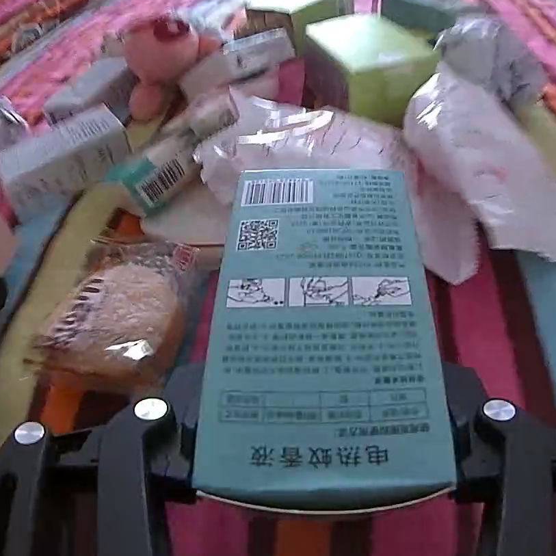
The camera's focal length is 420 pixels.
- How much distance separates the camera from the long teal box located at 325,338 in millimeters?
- 84 millimetres.
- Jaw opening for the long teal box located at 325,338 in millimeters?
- 48 millimetres.
